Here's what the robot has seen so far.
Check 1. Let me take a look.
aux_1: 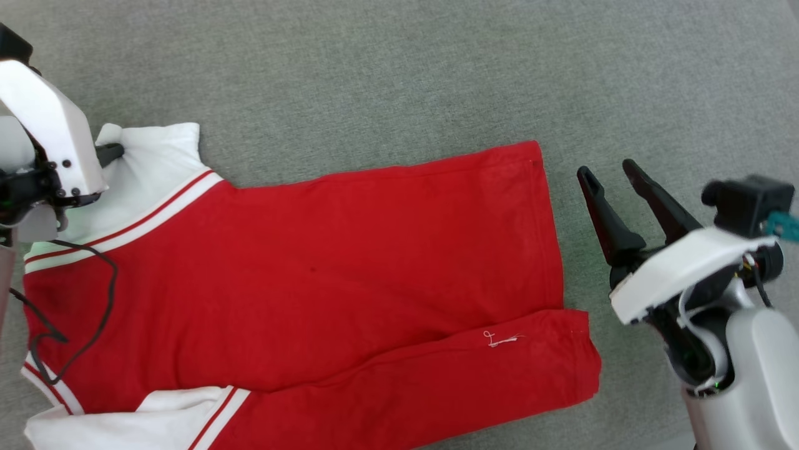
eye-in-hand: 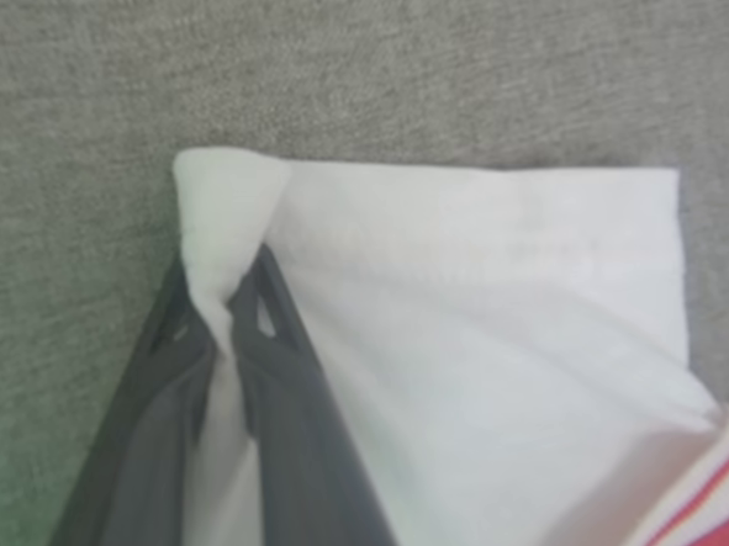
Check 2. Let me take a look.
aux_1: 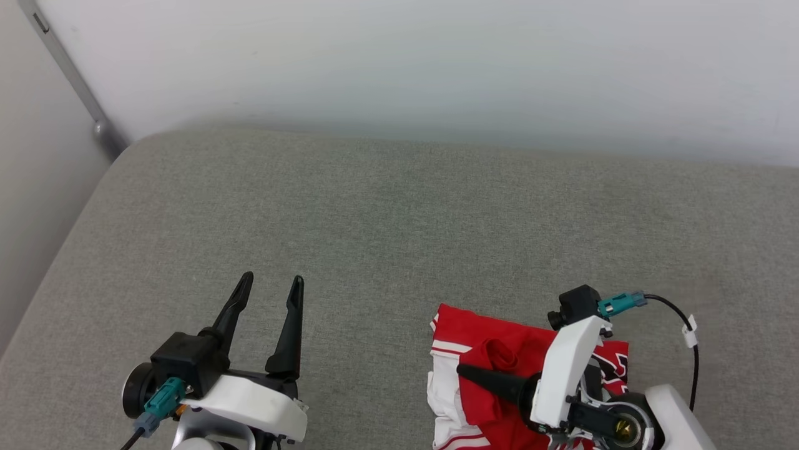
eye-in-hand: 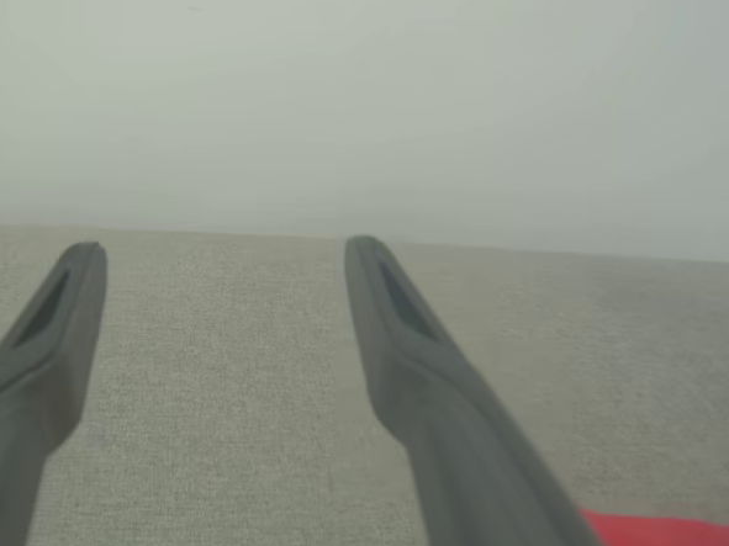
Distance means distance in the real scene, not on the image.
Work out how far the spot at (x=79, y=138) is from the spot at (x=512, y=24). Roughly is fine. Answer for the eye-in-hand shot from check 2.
47cm.
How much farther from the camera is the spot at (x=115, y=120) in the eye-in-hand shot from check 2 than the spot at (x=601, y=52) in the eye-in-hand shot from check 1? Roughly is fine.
49cm.
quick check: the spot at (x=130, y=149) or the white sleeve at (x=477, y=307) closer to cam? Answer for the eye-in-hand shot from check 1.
The spot at (x=130, y=149).
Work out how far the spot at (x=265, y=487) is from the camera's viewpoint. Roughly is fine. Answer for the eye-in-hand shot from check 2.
29cm.
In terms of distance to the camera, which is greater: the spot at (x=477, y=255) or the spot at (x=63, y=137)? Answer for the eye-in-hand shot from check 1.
The spot at (x=477, y=255).
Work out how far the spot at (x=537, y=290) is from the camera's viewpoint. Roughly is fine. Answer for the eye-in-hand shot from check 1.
11cm.
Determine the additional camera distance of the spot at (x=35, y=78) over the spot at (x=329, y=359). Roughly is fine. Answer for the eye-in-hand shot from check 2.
17cm.
